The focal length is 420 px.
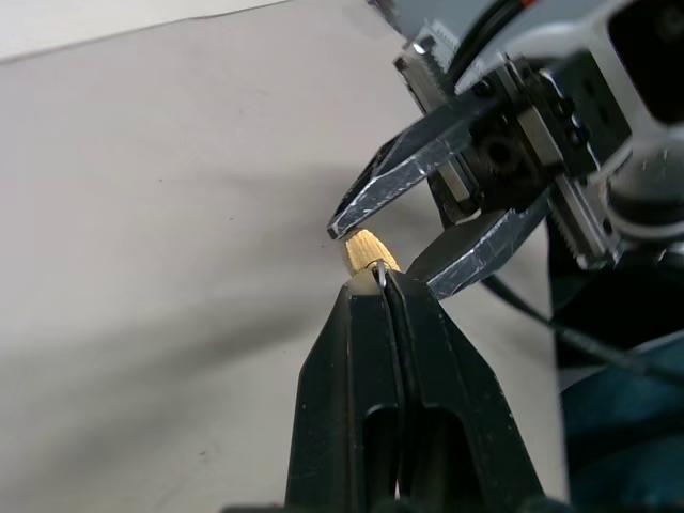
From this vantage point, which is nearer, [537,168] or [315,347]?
[315,347]

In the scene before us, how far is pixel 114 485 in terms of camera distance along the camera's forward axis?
126 millimetres

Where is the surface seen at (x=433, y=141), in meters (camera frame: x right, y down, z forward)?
(0.026, -0.033, 0.119)

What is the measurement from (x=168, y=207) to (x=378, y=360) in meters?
0.16

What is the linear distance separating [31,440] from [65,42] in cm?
20.0

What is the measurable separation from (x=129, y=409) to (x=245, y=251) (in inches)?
3.51

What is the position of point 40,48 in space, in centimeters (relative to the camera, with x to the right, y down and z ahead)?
(-14.9, -10.4, 20.5)

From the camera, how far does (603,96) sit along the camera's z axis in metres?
0.14

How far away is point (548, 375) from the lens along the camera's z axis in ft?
0.95

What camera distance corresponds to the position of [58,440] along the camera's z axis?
0.12 meters

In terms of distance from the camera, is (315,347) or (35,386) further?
(35,386)

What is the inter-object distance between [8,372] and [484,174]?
0.546 ft

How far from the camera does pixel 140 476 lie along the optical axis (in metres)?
0.13

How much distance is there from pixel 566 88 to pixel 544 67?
0.01 m

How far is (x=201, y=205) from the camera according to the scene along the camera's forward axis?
20.7 cm

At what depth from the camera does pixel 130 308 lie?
0.16 metres

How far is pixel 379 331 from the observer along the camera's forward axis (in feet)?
0.23

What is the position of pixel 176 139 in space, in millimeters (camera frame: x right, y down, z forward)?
(-89, -64, 224)

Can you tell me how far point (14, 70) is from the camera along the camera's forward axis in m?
0.19

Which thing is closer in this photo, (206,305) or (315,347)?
(315,347)

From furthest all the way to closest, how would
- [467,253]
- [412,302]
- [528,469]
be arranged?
[467,253] > [412,302] > [528,469]

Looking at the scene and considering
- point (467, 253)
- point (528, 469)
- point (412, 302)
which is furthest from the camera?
point (467, 253)

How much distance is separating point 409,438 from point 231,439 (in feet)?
0.36
